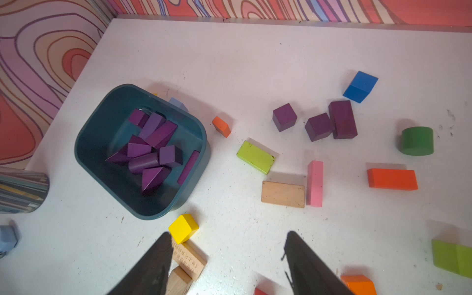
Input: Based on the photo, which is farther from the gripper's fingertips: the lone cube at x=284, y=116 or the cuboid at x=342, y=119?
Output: cuboid
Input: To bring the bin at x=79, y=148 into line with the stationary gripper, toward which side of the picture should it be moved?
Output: right
